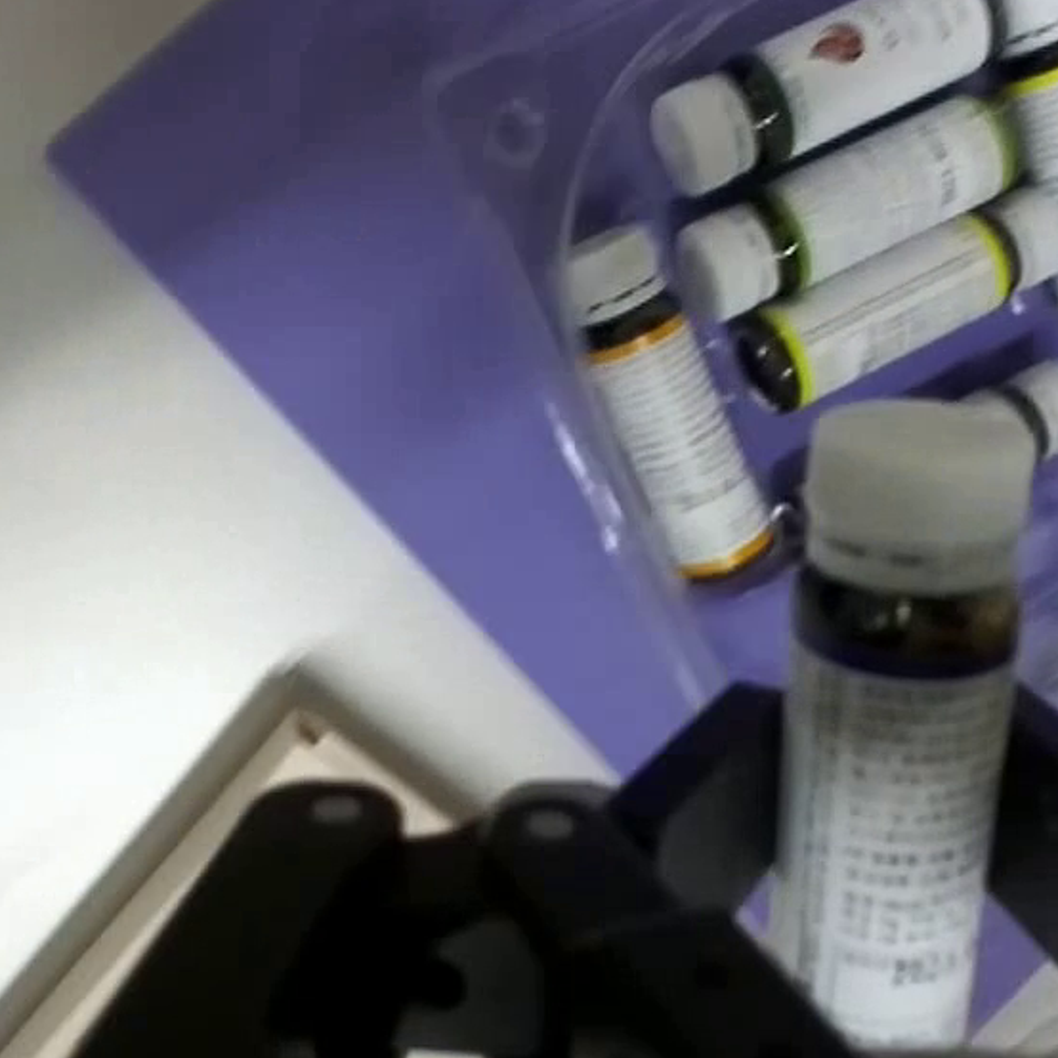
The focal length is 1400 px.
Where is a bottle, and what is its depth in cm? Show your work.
Pixel: (652, 379)
Edges: (591, 239), (735, 572)
Apparent span = sqrt((735 - 591)**2 + (572 - 239)**2) = 363 px
Physical span ~ 8.2 cm
Depth = focal length * physical span / apparent span = 1400 * 8.2 / 363 = 31.6 cm
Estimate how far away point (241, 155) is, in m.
0.286
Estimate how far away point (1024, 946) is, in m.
0.414
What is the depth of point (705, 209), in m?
0.312
